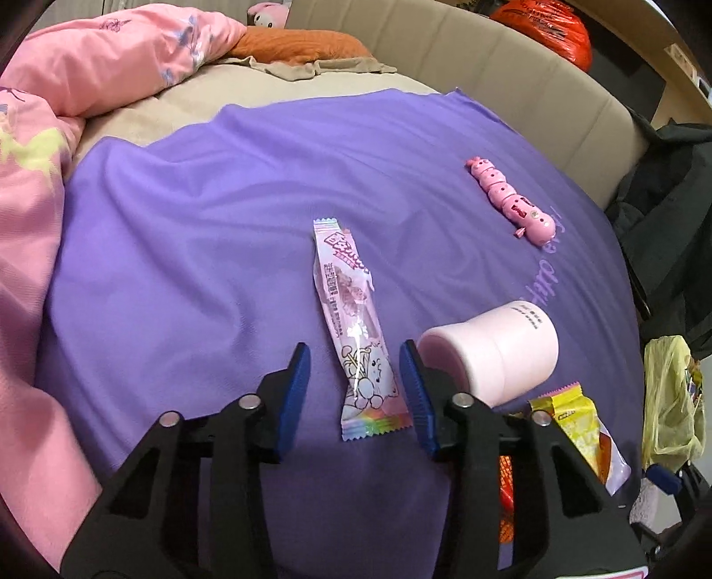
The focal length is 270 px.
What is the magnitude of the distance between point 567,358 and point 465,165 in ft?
0.84

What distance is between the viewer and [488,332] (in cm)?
11.0

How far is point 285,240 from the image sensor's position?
15.7 centimetres

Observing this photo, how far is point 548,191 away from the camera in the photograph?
0.36 meters

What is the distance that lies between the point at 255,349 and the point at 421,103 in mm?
554

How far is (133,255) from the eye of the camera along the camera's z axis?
4.83 inches

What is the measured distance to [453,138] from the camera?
1.182 feet

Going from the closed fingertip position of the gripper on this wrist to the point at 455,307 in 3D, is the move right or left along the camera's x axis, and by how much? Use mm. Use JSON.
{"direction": "right", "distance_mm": 65}

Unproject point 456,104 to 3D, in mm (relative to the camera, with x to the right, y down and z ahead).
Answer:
(272, -471, 565)

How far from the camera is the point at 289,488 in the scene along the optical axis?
0.280ft

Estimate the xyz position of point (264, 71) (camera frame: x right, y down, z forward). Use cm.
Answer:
(-18.2, -44.2, 41.6)

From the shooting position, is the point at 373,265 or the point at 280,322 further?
the point at 373,265

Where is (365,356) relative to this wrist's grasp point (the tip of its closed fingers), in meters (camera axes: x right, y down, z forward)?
(0.006, -0.002, -0.007)

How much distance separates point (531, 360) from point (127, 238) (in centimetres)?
23.7

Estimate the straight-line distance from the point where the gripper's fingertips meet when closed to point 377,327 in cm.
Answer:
1.9

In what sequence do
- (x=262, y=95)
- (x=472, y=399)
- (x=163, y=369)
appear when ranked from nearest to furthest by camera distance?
(x=472, y=399), (x=163, y=369), (x=262, y=95)

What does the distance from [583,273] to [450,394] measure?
11.63 inches

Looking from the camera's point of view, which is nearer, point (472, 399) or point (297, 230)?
point (472, 399)

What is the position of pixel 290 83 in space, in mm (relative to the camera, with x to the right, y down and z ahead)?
(-112, -361, 385)

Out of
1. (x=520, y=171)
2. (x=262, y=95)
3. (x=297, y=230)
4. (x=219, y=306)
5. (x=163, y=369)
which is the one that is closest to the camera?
(x=163, y=369)

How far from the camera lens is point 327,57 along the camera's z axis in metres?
0.48

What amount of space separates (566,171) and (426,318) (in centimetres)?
78.5

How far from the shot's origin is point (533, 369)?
107 mm

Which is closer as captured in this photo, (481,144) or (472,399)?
(472,399)

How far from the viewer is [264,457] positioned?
0.06m

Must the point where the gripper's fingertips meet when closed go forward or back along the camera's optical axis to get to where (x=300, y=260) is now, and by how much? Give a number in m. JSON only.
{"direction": "forward", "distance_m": 0.021}

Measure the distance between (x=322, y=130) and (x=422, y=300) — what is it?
0.22 meters
